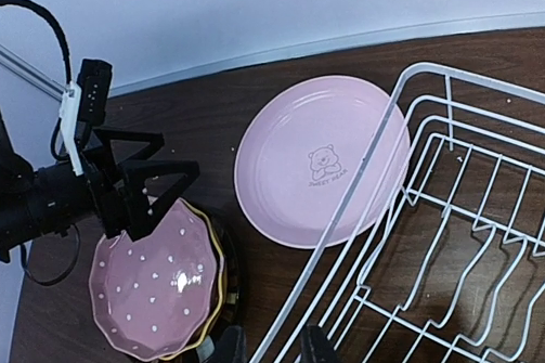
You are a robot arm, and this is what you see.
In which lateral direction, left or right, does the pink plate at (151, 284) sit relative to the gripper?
left

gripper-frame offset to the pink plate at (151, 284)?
left: 137 mm, then down: 218 mm, then forward: 234 mm

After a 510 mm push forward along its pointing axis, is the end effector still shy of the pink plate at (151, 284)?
no

